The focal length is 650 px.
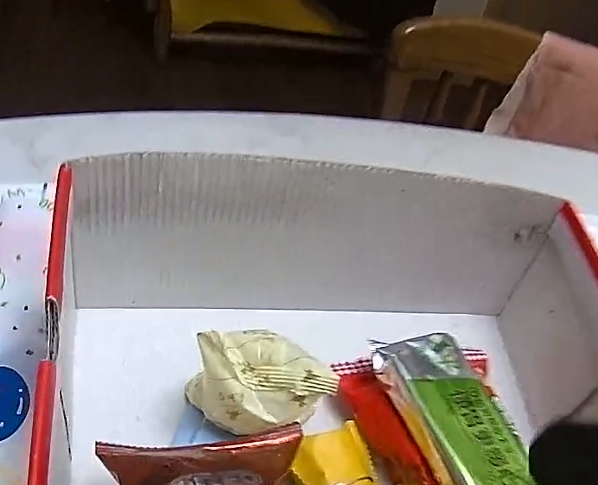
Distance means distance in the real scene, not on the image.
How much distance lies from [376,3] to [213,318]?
1.732 metres

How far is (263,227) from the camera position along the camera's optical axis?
345mm

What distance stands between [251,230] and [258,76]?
1728 mm

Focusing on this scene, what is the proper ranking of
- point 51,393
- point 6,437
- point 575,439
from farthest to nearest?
point 6,437
point 51,393
point 575,439

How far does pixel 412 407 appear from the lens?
0.987 ft

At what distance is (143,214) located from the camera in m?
0.325

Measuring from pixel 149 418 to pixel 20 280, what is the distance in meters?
0.120

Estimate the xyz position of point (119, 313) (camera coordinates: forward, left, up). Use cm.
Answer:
(36.3, 10.4, -4.0)

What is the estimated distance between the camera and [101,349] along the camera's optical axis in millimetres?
343

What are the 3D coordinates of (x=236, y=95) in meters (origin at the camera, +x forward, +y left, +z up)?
(1.890, 0.177, 0.442)

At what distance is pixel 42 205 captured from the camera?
0.412 metres

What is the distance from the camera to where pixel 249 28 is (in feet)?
6.565

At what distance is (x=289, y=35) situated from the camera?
2031 millimetres

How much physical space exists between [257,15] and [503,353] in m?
1.712

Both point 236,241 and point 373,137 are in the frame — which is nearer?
point 236,241

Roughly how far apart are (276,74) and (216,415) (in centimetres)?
183.2

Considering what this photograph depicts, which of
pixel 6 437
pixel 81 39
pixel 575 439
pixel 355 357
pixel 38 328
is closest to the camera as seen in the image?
pixel 575 439

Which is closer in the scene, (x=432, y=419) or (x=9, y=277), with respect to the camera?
(x=432, y=419)

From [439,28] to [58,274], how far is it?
25.08 inches

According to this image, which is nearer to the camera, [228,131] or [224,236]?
[224,236]

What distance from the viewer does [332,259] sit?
36.9cm

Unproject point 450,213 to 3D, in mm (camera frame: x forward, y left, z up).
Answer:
(358, -85, 18)

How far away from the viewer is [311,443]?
0.301 m
